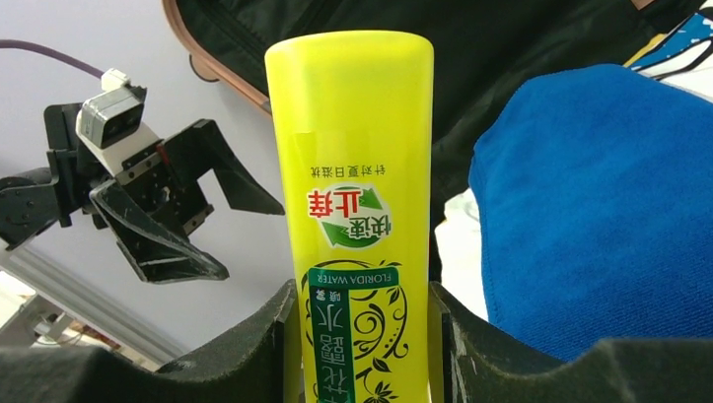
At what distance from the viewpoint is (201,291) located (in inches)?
33.12

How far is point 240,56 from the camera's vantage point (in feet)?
1.768

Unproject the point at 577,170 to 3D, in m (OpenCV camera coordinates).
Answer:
(0.132, -0.018, 0.250)

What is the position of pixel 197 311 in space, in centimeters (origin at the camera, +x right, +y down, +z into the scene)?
(-31.8, 22.2, 86.7)

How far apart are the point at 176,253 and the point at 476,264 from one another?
0.255m

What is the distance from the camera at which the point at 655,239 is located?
17.3 centimetres

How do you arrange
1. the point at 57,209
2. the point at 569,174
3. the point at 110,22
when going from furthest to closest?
the point at 110,22, the point at 57,209, the point at 569,174

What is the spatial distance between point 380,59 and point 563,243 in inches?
6.10

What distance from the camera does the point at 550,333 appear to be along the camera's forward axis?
18.1 centimetres

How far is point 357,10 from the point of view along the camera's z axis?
1.557 ft

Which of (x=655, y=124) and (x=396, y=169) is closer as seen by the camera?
(x=396, y=169)

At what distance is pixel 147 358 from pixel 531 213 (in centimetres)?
24.5

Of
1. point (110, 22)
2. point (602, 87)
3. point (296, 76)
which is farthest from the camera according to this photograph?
point (110, 22)

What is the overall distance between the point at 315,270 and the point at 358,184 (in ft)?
0.086

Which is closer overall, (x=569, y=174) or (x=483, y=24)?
(x=569, y=174)

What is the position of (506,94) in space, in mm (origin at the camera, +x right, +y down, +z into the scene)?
(152, -109, 428)

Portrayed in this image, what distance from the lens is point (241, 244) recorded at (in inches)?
30.53

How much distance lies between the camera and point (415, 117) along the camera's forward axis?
4.30 inches

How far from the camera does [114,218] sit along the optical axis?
14.20 inches

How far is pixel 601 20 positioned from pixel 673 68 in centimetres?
13.2

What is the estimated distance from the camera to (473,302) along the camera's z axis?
0.242 meters

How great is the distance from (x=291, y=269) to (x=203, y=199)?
351 mm

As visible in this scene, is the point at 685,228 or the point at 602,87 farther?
the point at 602,87
